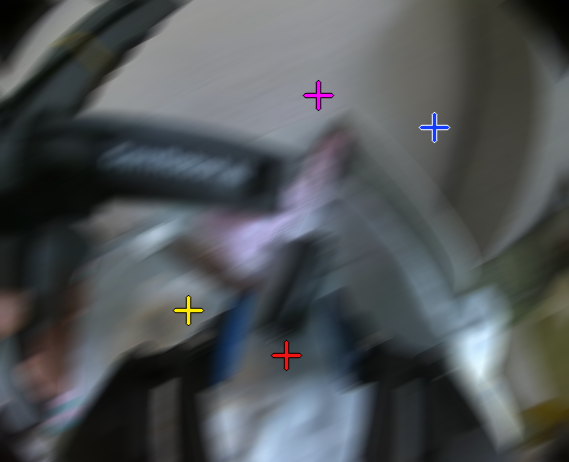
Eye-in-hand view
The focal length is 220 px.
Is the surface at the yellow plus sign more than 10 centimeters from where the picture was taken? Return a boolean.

true

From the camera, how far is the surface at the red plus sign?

12.8 centimeters

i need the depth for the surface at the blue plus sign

21.4 centimeters

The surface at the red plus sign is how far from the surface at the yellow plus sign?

9.8 centimeters

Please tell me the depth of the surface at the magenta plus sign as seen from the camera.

18.1 centimeters

